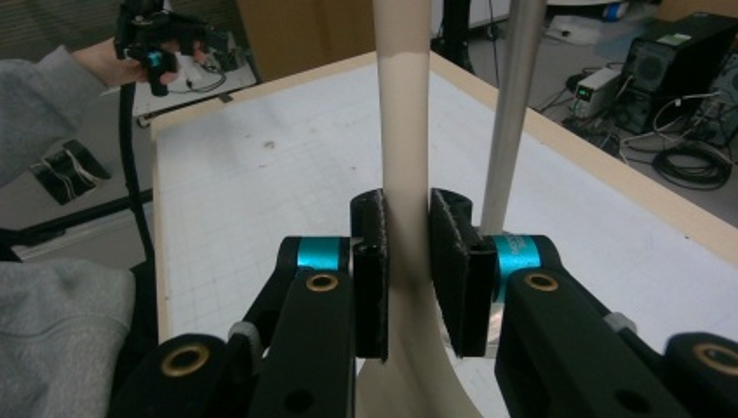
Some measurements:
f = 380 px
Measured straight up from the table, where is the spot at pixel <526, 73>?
Its height is 20.8cm.
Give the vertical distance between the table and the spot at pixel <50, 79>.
It's 14.9cm up.
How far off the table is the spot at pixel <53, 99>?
Its height is 12.8cm.
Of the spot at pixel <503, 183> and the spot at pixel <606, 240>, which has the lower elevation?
It's the spot at pixel <606, 240>.
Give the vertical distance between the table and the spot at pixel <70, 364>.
Its height is 0.0cm.
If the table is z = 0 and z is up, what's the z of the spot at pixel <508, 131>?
Its height is 17.2cm.
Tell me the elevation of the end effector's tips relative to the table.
The drop is 22.6cm.
